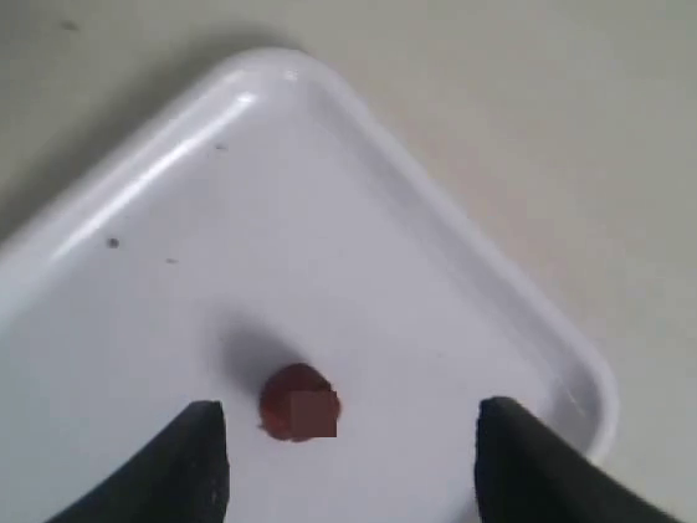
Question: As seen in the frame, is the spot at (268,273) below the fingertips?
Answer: No.

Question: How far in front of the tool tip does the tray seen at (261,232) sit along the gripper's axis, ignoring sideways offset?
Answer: Around 11.1 centimeters.

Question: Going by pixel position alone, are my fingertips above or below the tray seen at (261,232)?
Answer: Below.

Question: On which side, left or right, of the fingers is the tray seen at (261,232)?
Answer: Left.

